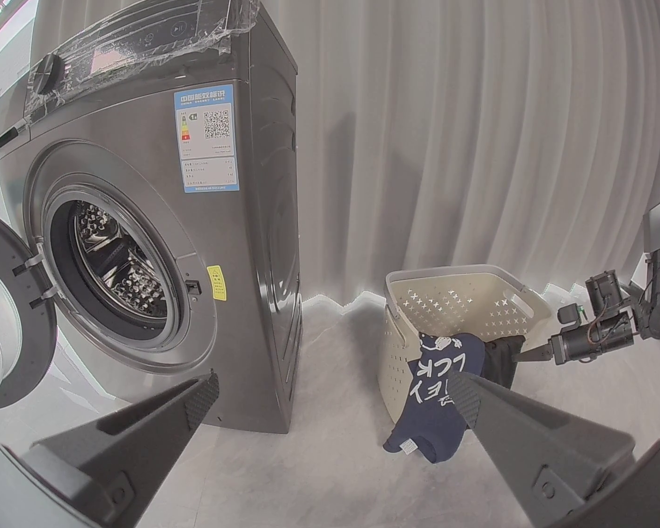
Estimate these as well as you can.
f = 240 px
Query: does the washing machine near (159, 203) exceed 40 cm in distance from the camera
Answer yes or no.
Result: no
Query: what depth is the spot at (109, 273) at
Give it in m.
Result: 0.515 m
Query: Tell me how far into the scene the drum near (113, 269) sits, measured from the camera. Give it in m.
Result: 0.532 m
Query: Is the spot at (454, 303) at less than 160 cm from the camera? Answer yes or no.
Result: yes
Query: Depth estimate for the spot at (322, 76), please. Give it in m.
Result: 0.651 m
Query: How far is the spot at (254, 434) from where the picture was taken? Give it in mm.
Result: 545 mm
